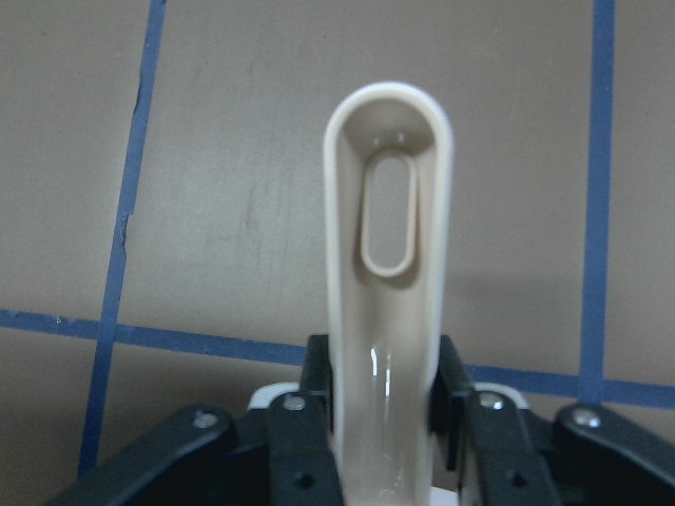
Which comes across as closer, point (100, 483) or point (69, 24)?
point (100, 483)

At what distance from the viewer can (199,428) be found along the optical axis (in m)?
0.10

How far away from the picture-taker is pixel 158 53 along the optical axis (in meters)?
0.30

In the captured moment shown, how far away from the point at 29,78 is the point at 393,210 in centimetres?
26.1

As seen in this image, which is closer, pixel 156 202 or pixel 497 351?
pixel 497 351

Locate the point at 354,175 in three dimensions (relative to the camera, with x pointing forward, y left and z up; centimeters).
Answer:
(15.8, -0.4, 2.5)

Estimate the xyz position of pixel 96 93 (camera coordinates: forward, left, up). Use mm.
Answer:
(307, 155, 100)

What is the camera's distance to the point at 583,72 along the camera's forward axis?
0.25m

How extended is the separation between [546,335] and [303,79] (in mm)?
189

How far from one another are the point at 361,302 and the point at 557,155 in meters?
0.15

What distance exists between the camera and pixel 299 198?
26.7 centimetres

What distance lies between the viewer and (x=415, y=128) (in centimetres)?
15.6

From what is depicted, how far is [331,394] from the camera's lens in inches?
5.08

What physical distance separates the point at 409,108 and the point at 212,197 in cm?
16.0

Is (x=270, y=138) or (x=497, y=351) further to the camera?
(x=270, y=138)

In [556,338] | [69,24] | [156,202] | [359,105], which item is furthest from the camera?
[69,24]

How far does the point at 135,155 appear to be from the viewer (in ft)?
0.96

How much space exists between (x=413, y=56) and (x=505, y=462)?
0.23 m

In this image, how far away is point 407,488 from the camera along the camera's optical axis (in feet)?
0.51

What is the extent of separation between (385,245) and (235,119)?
115 mm

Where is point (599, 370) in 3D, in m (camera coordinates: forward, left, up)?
(0.223, -0.118, -0.055)

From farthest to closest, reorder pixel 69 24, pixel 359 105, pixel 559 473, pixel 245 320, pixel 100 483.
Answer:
pixel 69 24, pixel 245 320, pixel 359 105, pixel 559 473, pixel 100 483

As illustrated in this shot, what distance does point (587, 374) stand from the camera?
0.22 m
